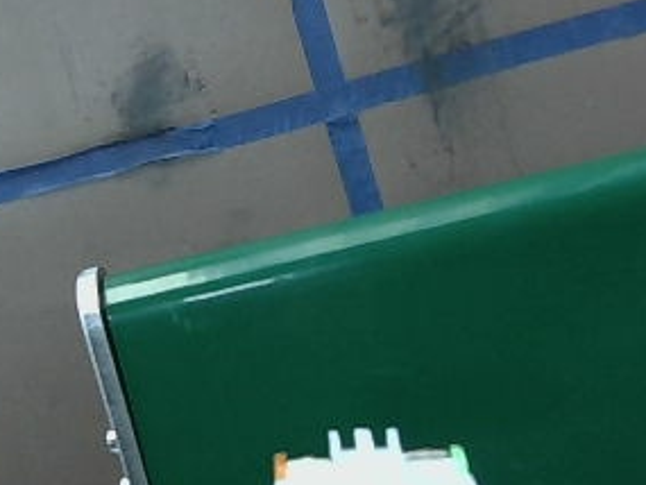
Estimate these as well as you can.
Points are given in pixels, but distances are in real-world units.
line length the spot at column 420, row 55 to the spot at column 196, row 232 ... 3.5 inches
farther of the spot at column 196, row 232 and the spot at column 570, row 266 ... the spot at column 196, row 232
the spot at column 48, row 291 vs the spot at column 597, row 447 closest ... the spot at column 597, row 447
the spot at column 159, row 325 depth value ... 10.5 inches
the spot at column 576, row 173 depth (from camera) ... 10.5 inches
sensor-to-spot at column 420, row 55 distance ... 12.9 inches
